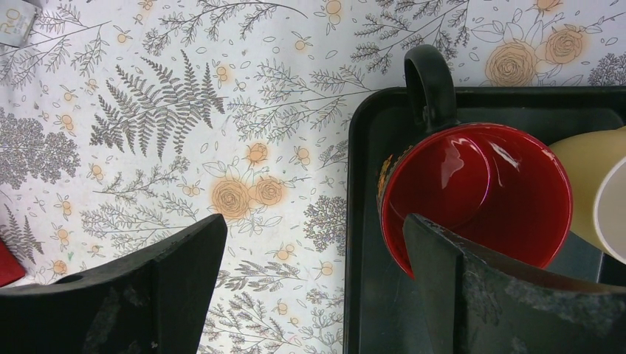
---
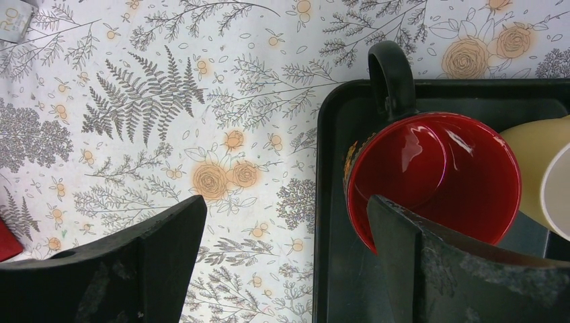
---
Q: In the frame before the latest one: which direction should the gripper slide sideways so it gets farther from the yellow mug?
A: Left.
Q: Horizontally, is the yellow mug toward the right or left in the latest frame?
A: Right.
